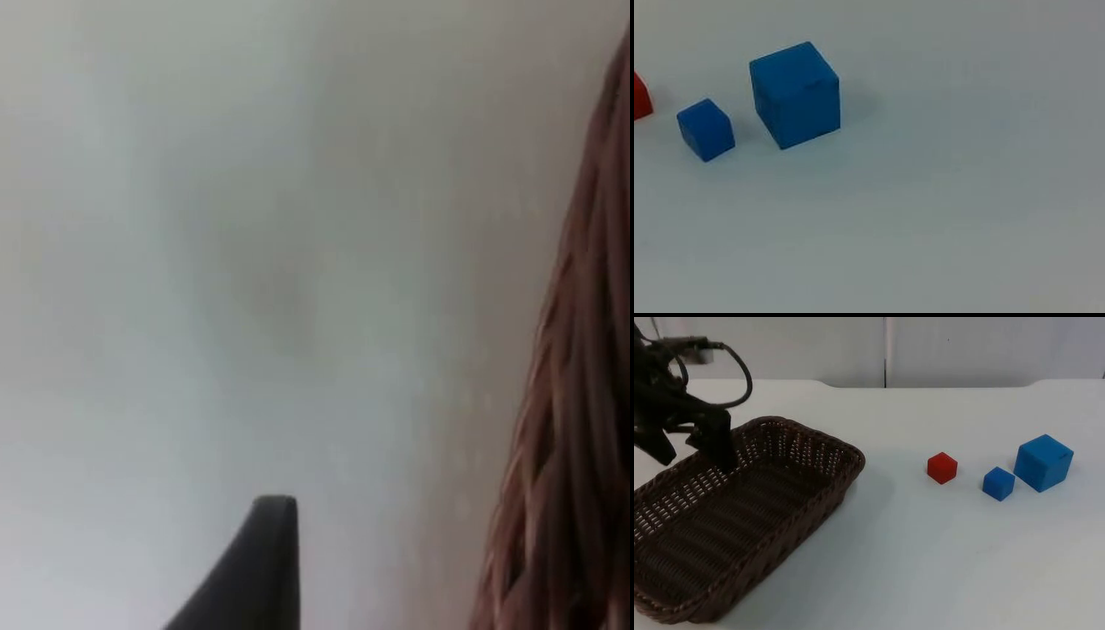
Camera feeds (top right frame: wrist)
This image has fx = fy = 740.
Operator: How wide is the small blue block located at <705, 129> where the fingers would close on it in cm? Answer in JSON.
Robot: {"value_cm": 3.8}
Operator: How far is the large blue block located at <796, 94> from the bare white table located at <953, 286> in cm? Answer in JSON.
Robot: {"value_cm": 16.9}
